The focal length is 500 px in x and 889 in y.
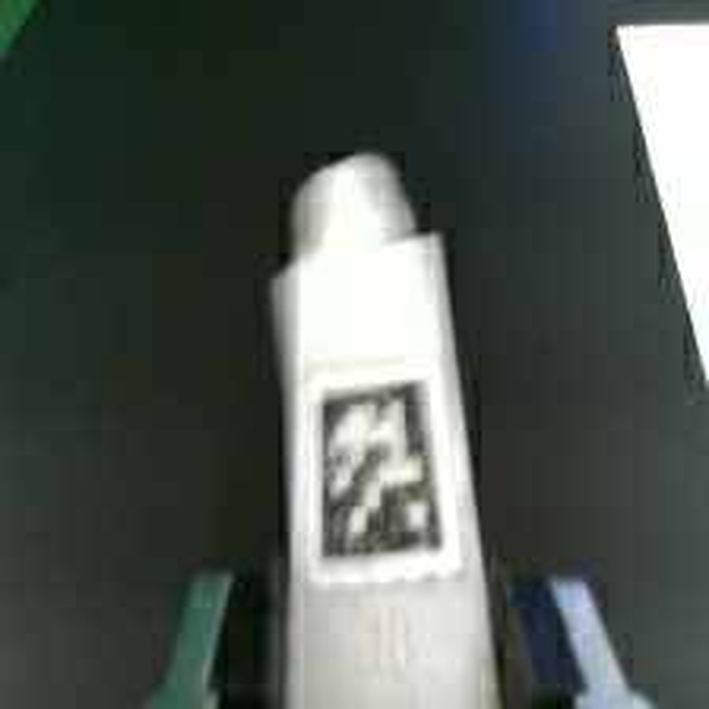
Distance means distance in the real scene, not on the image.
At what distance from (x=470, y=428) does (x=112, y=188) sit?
0.131 m

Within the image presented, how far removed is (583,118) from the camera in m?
0.166

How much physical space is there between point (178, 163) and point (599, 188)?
0.455 feet

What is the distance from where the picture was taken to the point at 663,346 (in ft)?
0.419

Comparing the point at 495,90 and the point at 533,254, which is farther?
the point at 495,90

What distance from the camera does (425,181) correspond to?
0.527 ft

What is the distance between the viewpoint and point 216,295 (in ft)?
0.490

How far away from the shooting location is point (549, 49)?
0.183 m

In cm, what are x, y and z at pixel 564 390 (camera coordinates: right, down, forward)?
(5.1, 0.6, 12.5)

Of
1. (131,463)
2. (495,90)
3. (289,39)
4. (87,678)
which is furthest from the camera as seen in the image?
(289,39)

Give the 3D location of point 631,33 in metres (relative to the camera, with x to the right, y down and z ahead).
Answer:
(0.099, -0.064, 0.182)

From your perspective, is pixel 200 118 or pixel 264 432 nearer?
pixel 264 432

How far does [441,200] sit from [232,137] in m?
0.076

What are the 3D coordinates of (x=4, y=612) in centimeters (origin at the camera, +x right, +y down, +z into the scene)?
(-8.2, 3.4, 11.5)

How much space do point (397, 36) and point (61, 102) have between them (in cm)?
13.3

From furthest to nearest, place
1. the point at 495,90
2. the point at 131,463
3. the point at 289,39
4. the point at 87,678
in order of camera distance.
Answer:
the point at 289,39 → the point at 495,90 → the point at 131,463 → the point at 87,678

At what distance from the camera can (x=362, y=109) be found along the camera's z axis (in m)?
0.179

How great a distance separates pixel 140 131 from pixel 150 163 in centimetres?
1.3

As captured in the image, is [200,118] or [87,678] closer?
[87,678]

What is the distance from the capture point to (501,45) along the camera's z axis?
186 millimetres

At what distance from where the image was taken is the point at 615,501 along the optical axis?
112 mm

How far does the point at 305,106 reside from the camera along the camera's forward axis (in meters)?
0.183

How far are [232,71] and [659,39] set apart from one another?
0.158 m
